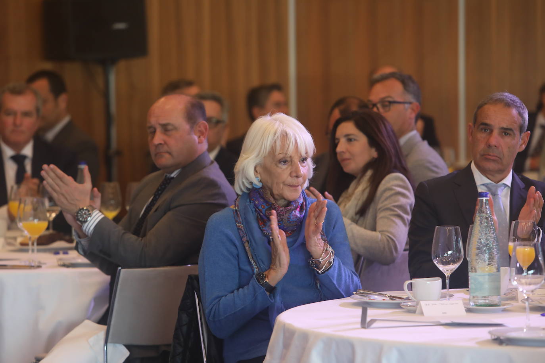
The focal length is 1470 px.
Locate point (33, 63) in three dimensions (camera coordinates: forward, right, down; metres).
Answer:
(13.66, -2.23, -1.10)

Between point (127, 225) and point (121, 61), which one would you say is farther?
point (121, 61)

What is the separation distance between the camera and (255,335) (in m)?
5.07

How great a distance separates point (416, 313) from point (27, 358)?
2713 millimetres

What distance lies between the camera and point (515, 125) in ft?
19.6

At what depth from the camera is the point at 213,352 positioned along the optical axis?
5125 mm

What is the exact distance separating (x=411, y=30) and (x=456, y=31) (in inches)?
19.1

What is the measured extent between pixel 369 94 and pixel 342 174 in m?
1.94

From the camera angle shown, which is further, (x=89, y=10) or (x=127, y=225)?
(x=89, y=10)

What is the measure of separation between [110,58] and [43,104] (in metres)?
1.17

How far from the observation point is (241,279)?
5.07 metres

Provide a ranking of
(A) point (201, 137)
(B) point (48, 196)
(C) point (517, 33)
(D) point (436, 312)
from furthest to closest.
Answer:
(C) point (517, 33)
(B) point (48, 196)
(A) point (201, 137)
(D) point (436, 312)

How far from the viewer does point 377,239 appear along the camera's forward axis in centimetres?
675

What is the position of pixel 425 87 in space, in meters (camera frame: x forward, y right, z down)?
(15.79, 1.65, -1.01)

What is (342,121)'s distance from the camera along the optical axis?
25.1 ft

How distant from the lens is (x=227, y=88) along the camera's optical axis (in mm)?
15297

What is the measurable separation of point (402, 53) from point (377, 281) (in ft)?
29.4

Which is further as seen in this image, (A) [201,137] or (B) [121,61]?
(B) [121,61]

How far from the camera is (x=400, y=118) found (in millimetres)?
9367

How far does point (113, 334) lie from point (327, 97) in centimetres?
1035

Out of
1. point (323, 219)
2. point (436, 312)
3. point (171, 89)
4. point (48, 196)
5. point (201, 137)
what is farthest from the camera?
point (171, 89)

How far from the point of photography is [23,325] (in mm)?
6426

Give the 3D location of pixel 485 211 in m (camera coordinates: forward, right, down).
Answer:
(4.36, 0.63, 0.09)
